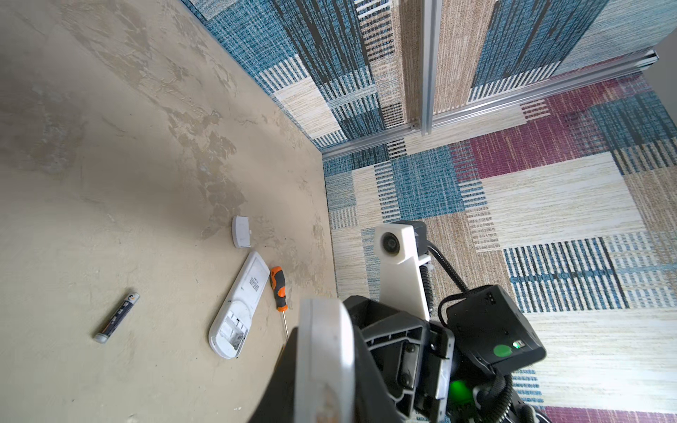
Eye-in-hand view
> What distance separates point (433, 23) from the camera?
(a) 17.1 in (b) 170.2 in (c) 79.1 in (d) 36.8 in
(a) 17.1 in
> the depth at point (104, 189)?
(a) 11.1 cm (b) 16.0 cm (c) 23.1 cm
(c) 23.1 cm
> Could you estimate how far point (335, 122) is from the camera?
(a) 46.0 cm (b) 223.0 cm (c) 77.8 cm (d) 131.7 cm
(c) 77.8 cm
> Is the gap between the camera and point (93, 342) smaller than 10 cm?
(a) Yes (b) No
(b) No
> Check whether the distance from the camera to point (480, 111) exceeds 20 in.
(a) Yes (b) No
(a) Yes
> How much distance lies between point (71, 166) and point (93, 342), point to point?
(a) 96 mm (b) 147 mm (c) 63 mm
(b) 147 mm
